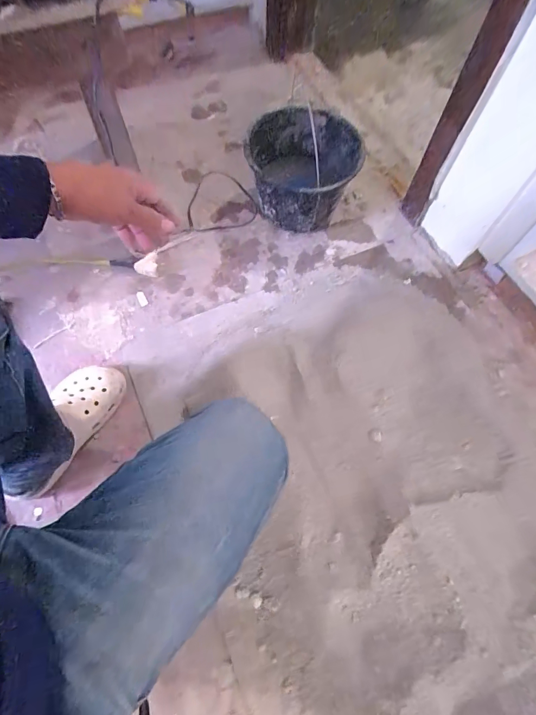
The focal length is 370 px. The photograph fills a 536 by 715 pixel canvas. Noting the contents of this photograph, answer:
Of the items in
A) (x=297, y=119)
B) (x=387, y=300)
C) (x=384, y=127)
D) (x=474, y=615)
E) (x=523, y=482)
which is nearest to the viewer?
(x=474, y=615)

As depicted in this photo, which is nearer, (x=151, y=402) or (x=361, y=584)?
(x=361, y=584)

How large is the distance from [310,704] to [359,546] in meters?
0.22

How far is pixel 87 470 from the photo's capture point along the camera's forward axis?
690 millimetres

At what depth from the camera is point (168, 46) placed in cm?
120.1

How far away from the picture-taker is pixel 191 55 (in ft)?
3.82

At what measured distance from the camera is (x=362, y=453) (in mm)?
668

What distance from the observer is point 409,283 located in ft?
2.86

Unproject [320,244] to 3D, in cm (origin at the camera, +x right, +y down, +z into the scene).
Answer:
(13.0, -27.9, 92.3)

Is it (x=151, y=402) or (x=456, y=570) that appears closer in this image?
(x=456, y=570)

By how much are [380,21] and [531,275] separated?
1.55 m

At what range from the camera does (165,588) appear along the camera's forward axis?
33.1 cm

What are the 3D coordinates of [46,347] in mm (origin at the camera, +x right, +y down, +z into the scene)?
(-469, -21, 793)

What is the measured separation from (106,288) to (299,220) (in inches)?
18.42

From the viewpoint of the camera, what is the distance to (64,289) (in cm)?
84.0

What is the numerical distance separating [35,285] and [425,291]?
0.89 m

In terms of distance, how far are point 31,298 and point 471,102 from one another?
0.97 metres

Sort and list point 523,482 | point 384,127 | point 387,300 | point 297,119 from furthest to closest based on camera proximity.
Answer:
1. point 384,127
2. point 297,119
3. point 387,300
4. point 523,482

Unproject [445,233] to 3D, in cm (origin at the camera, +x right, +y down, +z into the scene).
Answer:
(45.4, -31.7, 95.7)

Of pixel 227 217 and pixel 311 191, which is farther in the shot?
pixel 227 217

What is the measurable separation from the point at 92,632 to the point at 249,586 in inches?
13.13

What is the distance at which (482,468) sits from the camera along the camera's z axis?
651mm

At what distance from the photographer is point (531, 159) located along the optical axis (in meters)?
0.79
